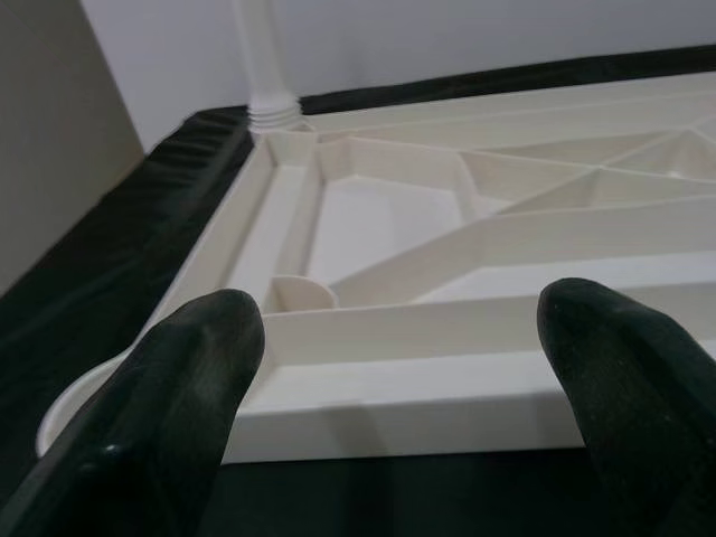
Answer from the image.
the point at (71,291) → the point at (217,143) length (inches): 11.3
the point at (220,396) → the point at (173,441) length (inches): 0.7
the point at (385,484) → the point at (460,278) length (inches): 4.5
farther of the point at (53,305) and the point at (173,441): point at (53,305)
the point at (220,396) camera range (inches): 3.1
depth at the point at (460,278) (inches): 9.4
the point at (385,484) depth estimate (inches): 6.3
